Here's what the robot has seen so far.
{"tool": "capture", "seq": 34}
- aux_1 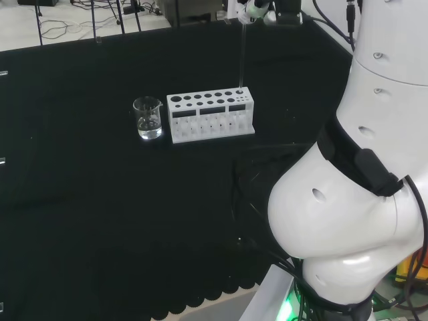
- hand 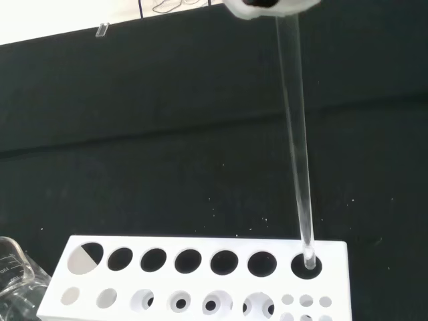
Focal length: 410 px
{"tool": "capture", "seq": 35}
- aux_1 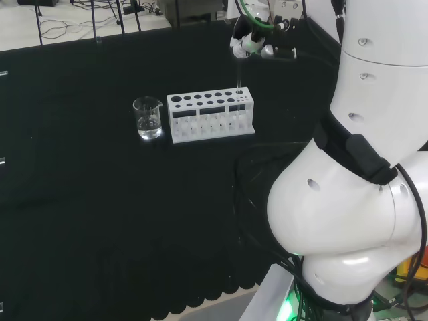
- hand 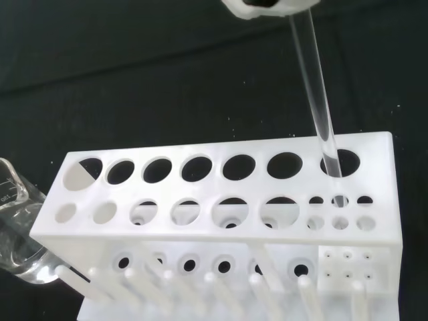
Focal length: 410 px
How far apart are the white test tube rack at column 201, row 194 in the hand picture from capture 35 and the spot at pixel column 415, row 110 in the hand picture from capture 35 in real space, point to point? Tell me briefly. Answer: Just about 8.5in.
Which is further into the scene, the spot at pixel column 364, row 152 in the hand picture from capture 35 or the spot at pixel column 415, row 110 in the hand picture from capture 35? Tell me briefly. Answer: That's the spot at pixel column 415, row 110 in the hand picture from capture 35.
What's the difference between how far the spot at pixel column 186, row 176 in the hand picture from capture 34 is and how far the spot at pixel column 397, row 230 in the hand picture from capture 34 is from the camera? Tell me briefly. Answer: 4.0in, approximately.
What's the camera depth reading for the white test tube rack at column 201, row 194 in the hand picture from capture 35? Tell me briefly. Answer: It's about 9.9in away.
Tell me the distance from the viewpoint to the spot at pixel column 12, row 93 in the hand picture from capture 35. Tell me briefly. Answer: I'd estimate 22.3in.
